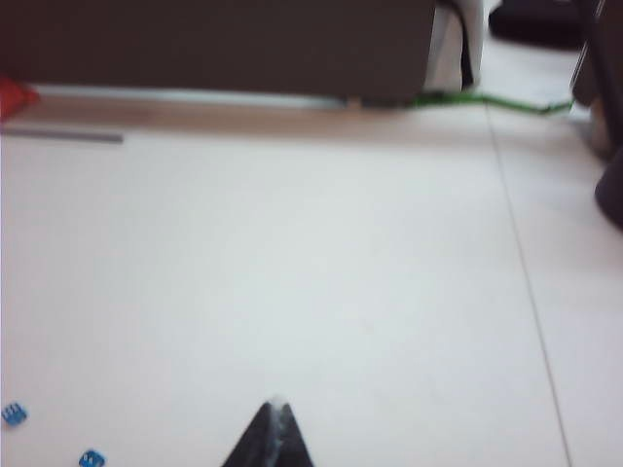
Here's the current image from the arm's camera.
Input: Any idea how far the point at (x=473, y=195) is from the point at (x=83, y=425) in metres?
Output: ~0.46 m
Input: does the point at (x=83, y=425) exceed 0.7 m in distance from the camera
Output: no
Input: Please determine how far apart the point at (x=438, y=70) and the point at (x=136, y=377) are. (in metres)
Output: Roughly 0.58 m in a straight line.
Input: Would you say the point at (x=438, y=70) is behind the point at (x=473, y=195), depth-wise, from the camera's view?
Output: yes
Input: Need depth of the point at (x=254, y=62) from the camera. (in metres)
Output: Roughly 0.67 m from the viewpoint.
